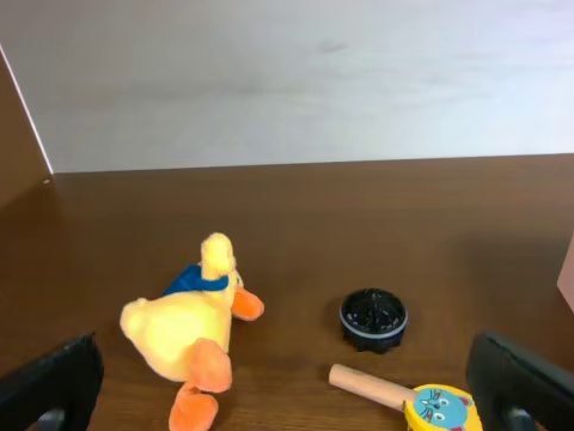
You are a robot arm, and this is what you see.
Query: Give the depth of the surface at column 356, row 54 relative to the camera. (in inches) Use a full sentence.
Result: The estimated depth of the surface at column 356, row 54 from the camera is 21.3 in.
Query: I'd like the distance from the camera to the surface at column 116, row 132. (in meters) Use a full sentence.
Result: The surface at column 116, row 132 appears at a camera distance of 0.655 m.
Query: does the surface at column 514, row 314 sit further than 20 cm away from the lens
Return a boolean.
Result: true
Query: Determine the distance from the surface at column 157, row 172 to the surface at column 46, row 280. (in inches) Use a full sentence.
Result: The straight-line distance between the surface at column 157, row 172 and the surface at column 46, row 280 is 11.1 in.
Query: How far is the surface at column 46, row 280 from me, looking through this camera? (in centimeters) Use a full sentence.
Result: Along the camera's viewing axis, the surface at column 46, row 280 is 42.8 cm out.
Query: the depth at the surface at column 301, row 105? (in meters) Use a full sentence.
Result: The range from the camera to the surface at column 301, row 105 is 0.587 m.
